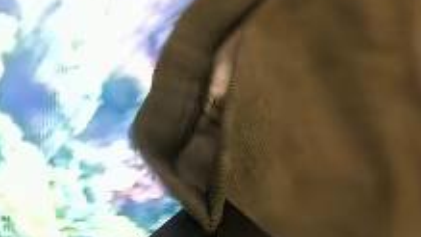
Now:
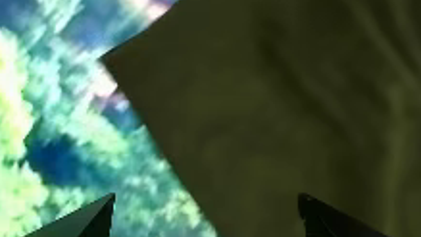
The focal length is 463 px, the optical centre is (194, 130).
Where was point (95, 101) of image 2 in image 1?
moved
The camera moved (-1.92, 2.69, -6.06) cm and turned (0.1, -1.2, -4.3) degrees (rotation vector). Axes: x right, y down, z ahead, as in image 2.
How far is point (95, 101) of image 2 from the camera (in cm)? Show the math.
Match in image 1: it moved, so can't triangulate
Depth ≈ 24.3 cm
